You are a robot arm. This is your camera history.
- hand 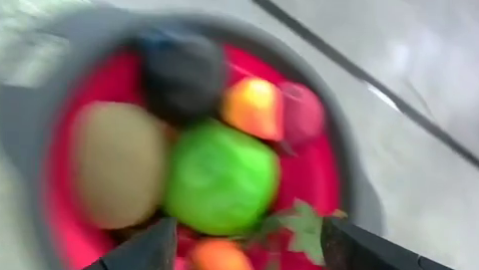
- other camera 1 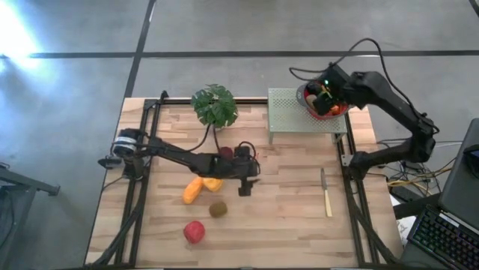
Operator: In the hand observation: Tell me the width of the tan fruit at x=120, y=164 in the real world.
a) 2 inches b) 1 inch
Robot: a
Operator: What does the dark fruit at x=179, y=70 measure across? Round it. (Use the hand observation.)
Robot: 2 inches.
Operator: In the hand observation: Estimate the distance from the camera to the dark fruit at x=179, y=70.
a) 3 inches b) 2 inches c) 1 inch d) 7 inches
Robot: d
